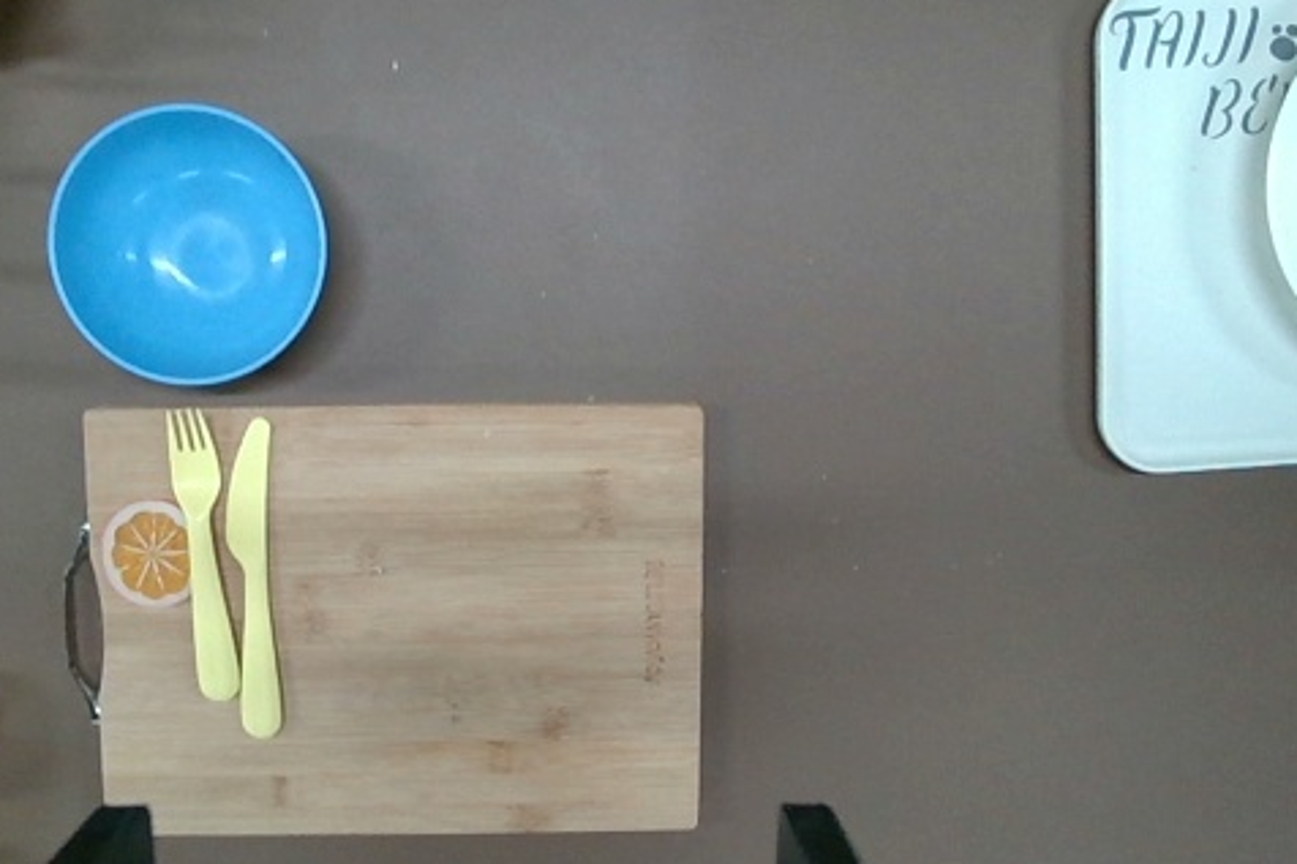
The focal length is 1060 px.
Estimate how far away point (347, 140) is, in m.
0.556
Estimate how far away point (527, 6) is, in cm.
55.2
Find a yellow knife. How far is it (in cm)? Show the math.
Location: (249, 478)
Edges: (245, 432), (257, 737)
Size in the image = √((257 − 245)² + (737 − 432)²) = 305 px
Actual size ≈ 16.6 cm
Distance from the camera = focal length × actual size / size in the image = 1060 × 16.6 / 305 = 57.7 cm
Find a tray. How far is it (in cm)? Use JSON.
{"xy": [1219, 374], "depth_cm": 57.8}
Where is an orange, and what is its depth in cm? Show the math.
Location: (148, 532)
Edges: (147, 502), (147, 606)
Size in the image = 606 − 502 = 104 px
Actual size ≈ 5.6 cm
Distance from the camera = focal length × actual size / size in the image = 1060 × 5.6 / 104 = 57.1 cm
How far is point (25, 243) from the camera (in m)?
0.558
